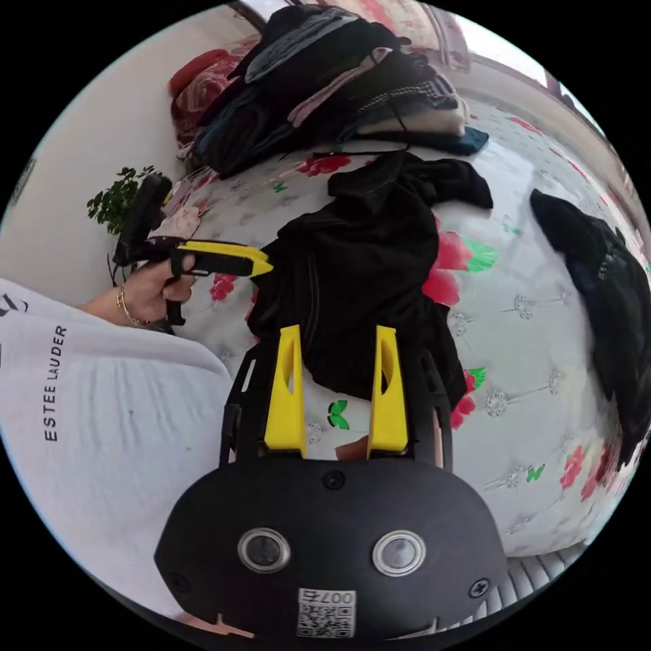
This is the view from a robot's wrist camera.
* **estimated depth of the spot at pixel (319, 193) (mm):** 360
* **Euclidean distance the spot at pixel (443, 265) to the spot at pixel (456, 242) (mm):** 57
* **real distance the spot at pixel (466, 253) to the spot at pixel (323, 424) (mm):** 321
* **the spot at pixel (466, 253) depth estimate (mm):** 228
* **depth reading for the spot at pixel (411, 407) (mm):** 69
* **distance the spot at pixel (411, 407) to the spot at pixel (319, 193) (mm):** 449
